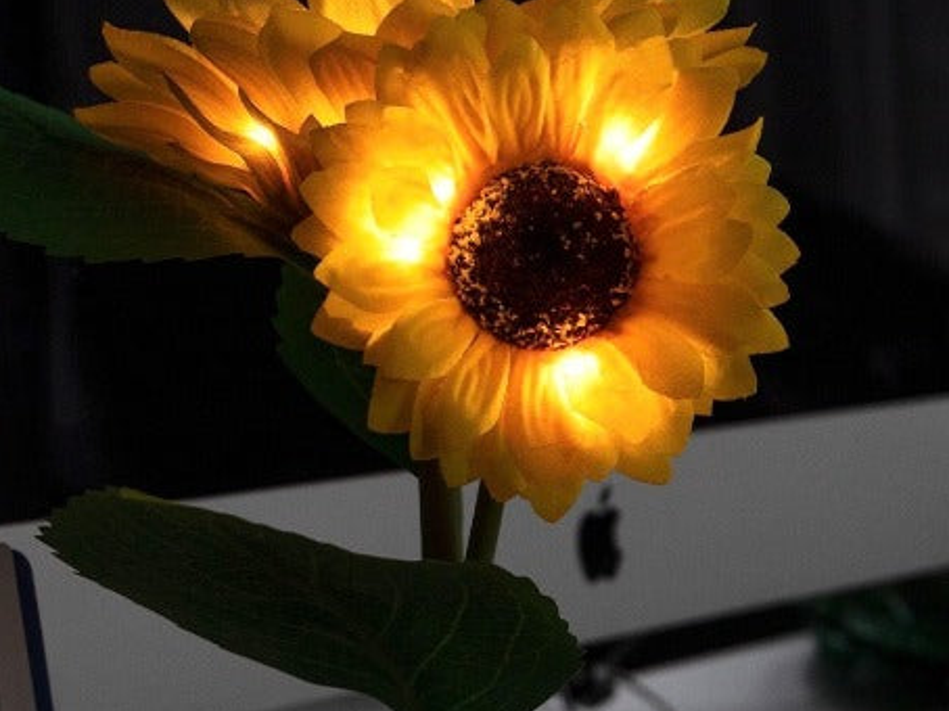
In the real world, the longest dimension of the green leaf at pixel <335, 611> is about 10.7 centimeters.
Along the camera's viewing axis, the sunflower flower head at pixel <548, 228> is 75.9 centimeters out.
The direct distance between the green leaf at pixel <335, 611> and the sunflower flower head at pixel <548, 228> works out to 8.7 centimeters.
